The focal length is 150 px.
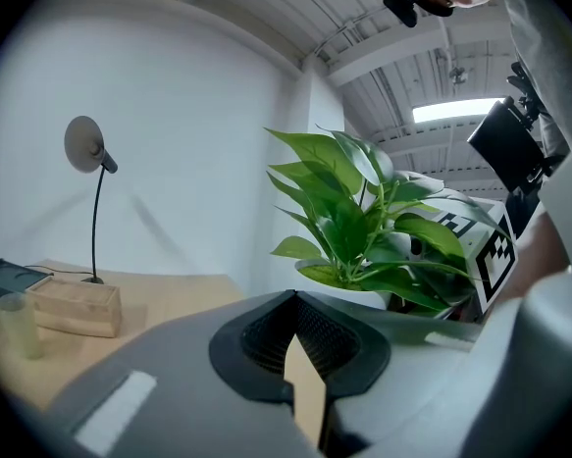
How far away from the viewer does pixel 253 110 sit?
825mm

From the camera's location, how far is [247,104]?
2.599 feet

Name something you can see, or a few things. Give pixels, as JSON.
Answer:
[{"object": "pale translucent cup", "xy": [16, 324]}]

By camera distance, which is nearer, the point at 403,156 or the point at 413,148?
the point at 413,148

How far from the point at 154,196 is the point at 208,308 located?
21.64 inches

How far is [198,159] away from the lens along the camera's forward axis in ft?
2.173

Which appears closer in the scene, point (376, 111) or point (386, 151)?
point (376, 111)

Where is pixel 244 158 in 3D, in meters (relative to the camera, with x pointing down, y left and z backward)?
(-0.427, 0.252, -0.830)

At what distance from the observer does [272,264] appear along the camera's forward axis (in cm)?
95.5

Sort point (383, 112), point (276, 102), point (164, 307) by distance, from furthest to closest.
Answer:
point (383, 112) → point (276, 102) → point (164, 307)

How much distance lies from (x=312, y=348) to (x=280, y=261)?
835mm

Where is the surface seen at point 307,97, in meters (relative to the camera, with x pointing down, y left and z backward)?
(-1.020, -0.159, -0.905)

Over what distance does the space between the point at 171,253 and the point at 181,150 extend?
506 mm

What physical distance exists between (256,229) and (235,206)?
19.2 cm

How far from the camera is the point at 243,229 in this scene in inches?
33.70

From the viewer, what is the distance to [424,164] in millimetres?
2627

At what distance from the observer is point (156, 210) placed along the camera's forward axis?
55.9 centimetres

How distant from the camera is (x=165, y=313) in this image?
0.322m
